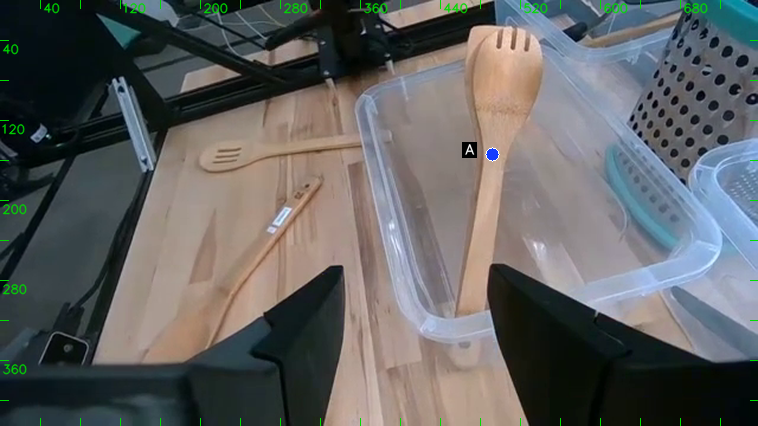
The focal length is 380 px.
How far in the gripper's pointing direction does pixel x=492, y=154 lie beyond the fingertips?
Around 23.5 centimetres.
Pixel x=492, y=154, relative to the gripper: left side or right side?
Right.
